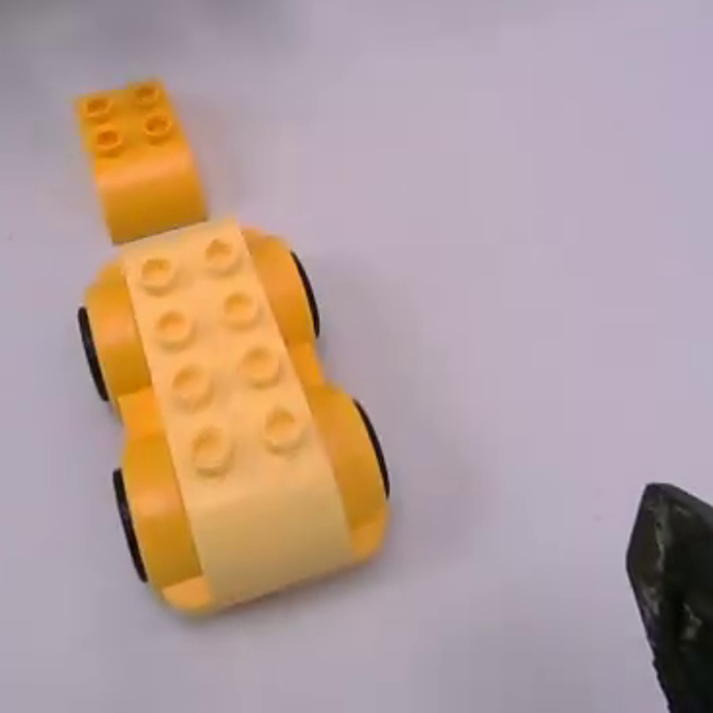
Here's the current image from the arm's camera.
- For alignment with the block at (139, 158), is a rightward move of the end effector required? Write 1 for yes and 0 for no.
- 0
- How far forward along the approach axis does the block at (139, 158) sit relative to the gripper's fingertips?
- 15.7 centimetres
